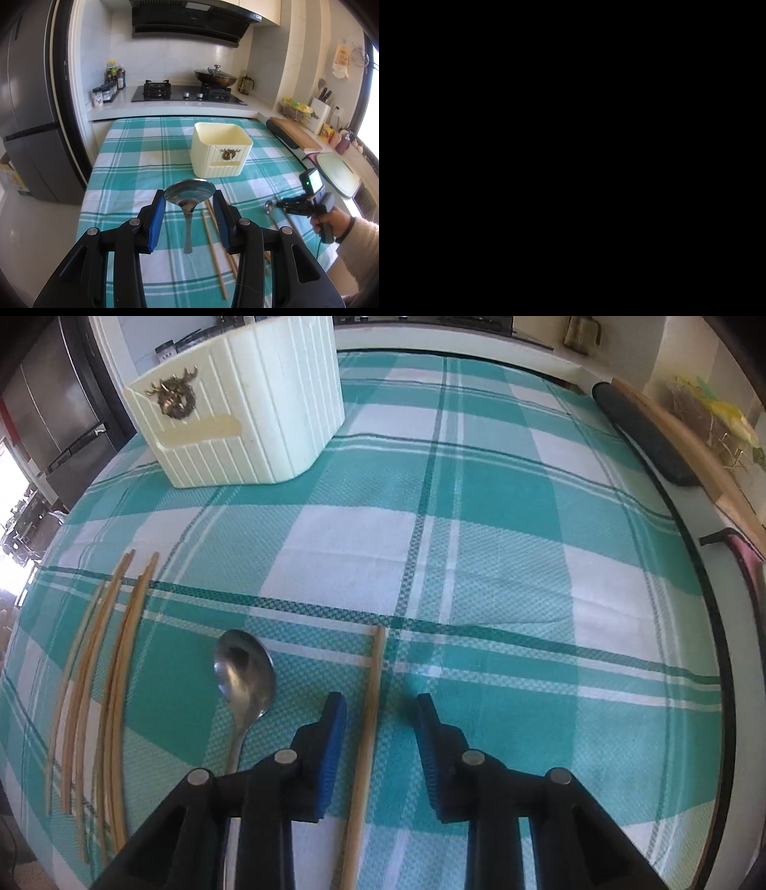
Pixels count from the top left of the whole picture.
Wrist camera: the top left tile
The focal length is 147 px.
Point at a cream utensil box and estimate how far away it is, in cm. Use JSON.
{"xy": [220, 152], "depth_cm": 38.6}
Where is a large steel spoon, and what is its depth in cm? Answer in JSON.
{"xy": [189, 199], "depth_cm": 10.9}
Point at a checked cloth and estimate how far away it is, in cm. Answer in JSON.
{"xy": [133, 152], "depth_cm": 50.6}
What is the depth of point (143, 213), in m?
0.089
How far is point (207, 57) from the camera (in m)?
1.068
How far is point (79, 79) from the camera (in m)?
0.483
